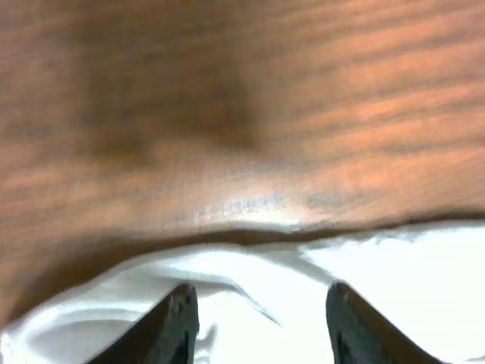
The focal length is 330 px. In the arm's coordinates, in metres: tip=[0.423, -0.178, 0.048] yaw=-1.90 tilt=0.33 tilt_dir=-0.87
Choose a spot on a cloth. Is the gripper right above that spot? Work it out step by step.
Cloth: at (473, 282)
Where the gripper would land: (239, 236)
Gap right in the image: about 0.125 m
Gap up in the image: about -0.032 m
Image right, in the arm's axes = (cos(yaw), sin(yaw)) = (cos(-1.90), sin(-1.90)) = (-0.323, -0.946)
Image up, in the arm's axes = (-sin(yaw), cos(yaw)) = (0.946, -0.323)
Move = gap right * image right + gap up * image up = 0.125 * (-0.323, -0.946) + (-0.032) * (0.946, -0.323) = (-0.071, -0.108) m
New position = tip + move = (0.423, -0.178) + (-0.071, -0.108) = (0.352, -0.286) m
Distance to move = sqrt((-0.071)^2 + (-0.108)^2) = 0.129 m
Lined up (within 0.02 m)? 0.129 >= 0.02, so no
